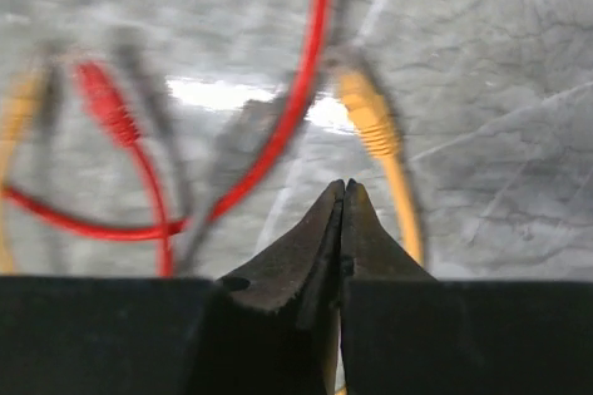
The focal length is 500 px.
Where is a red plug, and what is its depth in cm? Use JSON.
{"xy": [107, 107], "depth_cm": 19.3}
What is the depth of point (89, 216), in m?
0.238
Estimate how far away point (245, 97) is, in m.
0.199
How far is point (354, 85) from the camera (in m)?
0.183
